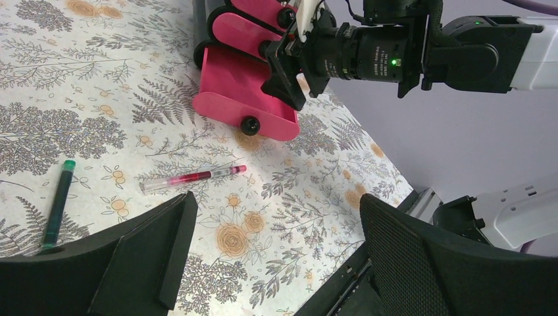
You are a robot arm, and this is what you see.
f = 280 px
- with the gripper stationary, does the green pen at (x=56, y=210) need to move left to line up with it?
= no
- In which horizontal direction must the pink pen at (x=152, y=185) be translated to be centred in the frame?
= right
